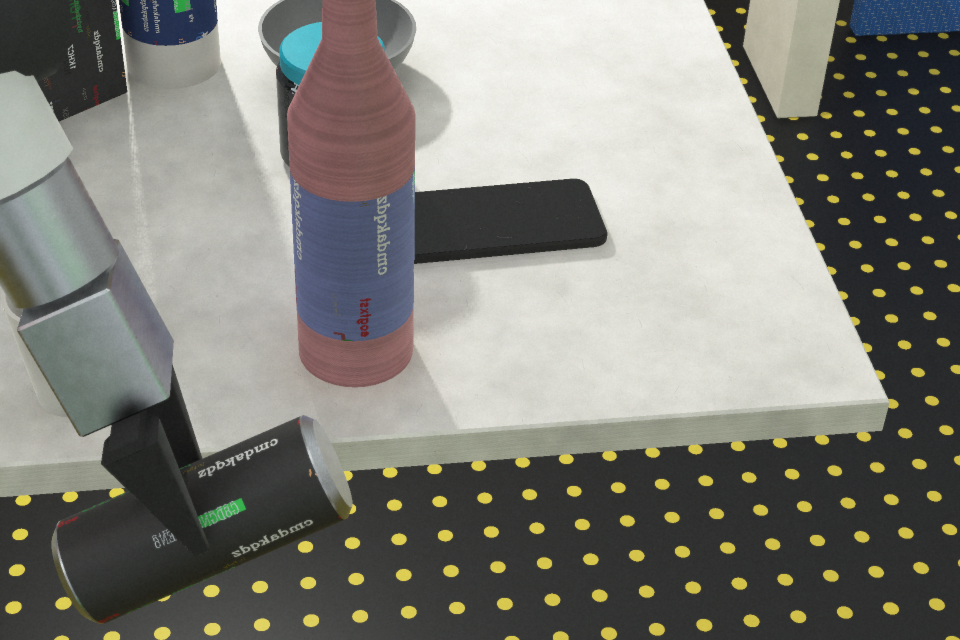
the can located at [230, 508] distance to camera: 0.77 m
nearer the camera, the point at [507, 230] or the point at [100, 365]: the point at [100, 365]
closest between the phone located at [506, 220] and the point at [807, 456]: the phone located at [506, 220]
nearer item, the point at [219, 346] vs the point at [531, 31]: the point at [219, 346]
